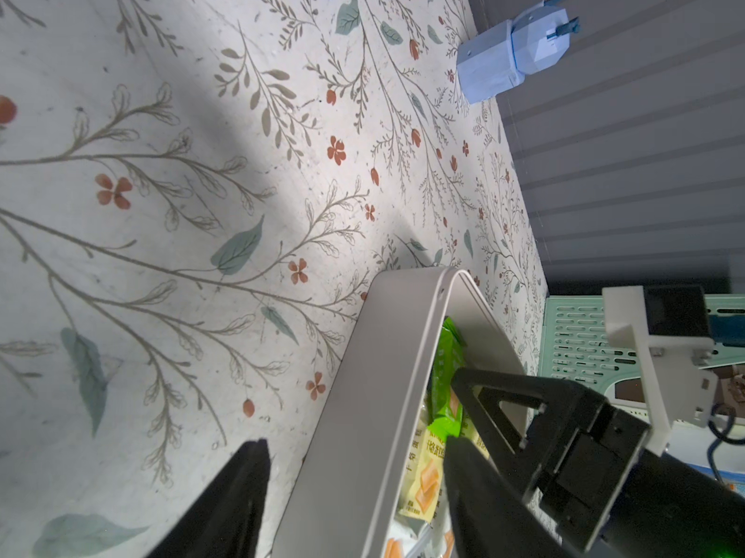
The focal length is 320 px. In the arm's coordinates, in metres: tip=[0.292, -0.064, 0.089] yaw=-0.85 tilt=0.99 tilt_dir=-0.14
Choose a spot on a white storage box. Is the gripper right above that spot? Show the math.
White storage box: pixel (341, 505)
Where the gripper would land: (229, 407)
Error right in the picture ≈ 0.042 m
Error up in the picture ≈ -0.046 m
Picture right, in the arm's axes = (cos(yaw), sin(yaw)) = (cos(-0.85), sin(-0.85)) = (0.660, -0.751)
Picture up, in the arm's axes = (-sin(yaw), cos(yaw)) = (0.751, 0.660)
Move = error right × picture right + error up × picture up = 0.042 × (0.660, -0.751) + (-0.046) × (0.751, 0.660) = (-0.007, -0.062) m
New position = tip + move = (0.292, -0.064) + (-0.007, -0.062) = (0.285, -0.126) m
Distance to move = √((-0.007)² + (-0.062)²) = 0.062 m
Lined up (within 0.02 m)? 0.062 ≥ 0.02, so no
